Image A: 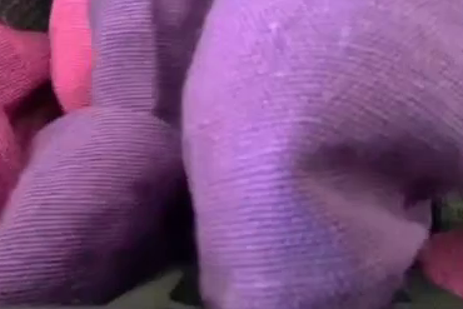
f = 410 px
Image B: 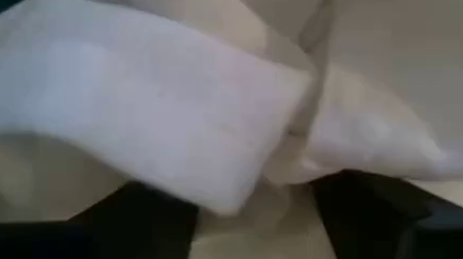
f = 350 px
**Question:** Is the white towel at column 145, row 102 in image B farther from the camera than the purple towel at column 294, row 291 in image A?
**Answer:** yes

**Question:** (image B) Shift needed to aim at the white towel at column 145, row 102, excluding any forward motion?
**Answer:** left by 2.8 centimeters; up by 2.6 centimeters

